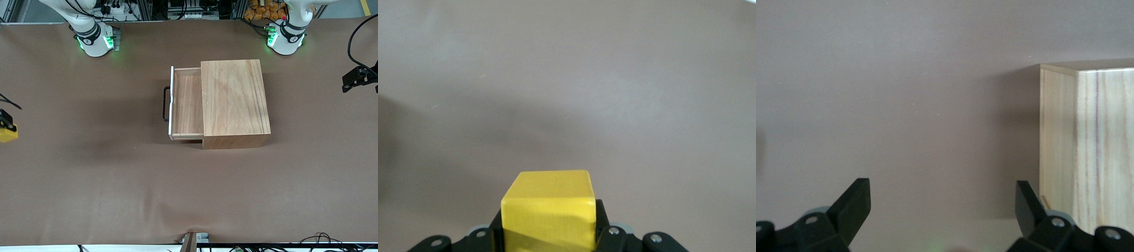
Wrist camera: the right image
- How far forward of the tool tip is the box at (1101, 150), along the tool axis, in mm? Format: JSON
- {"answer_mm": 227}
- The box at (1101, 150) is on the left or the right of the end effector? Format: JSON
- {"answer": "right"}
